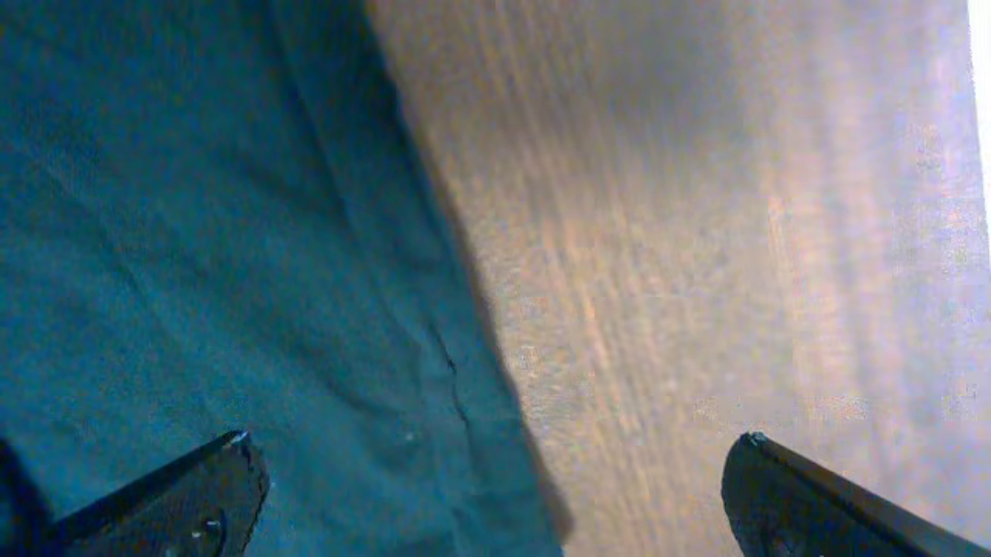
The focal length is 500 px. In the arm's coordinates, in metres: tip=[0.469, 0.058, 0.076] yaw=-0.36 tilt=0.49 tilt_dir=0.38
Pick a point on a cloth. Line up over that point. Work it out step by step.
Cloth: at (236, 296)
Where the gripper would land: (403, 354)
Offset right in the image ≈ -0.050 m
Offset up in the image ≈ 0.022 m
Image right, in the arm's axes = (cos(yaw), sin(yaw)) = (cos(-0.36), sin(-0.36)) = (0.936, -0.352)
Image up, in the arm's axes = (-sin(yaw), cos(yaw)) = (0.352, 0.936)
Move = offset right · image right + offset up · image up = -0.050 · (0.936, -0.352) + 0.022 · (0.352, 0.936) = (-0.039, 0.038) m
Target = tip + move = (0.469, 0.058) + (-0.039, 0.038) = (0.430, 0.096) m
Length of the move = √((-0.039)² + 0.038²) = 0.054 m
Lined up before moving (within 0.02 m)? 0.054 ≥ 0.02, so no
